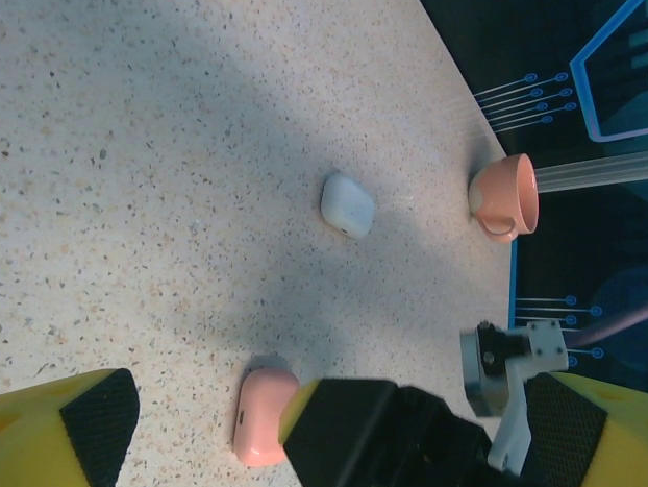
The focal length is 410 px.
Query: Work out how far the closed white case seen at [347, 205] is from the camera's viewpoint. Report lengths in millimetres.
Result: Roughly 337 millimetres
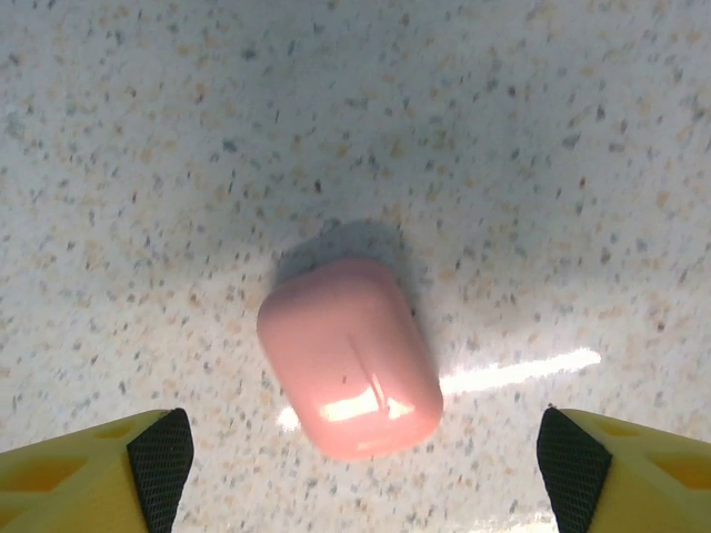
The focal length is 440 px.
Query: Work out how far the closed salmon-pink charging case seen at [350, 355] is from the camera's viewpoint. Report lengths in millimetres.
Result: Roughly 121 millimetres
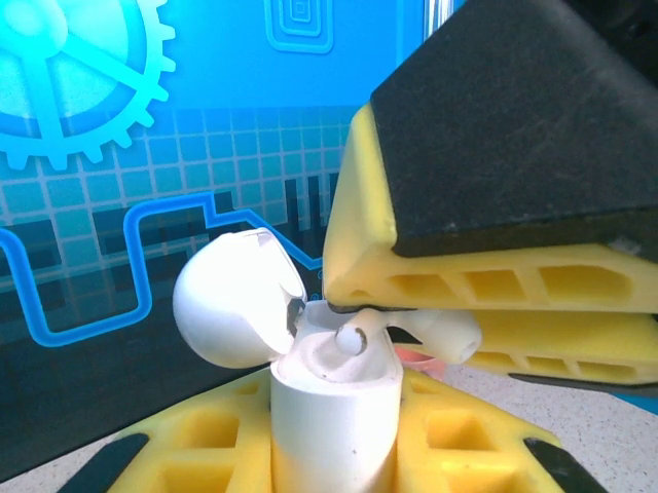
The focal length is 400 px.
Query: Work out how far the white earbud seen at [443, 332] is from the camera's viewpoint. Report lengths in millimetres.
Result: Roughly 82 millimetres
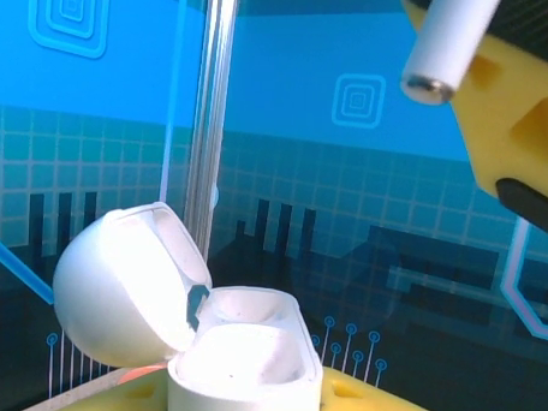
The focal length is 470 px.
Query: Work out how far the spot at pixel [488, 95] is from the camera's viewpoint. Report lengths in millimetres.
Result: Roughly 69 millimetres
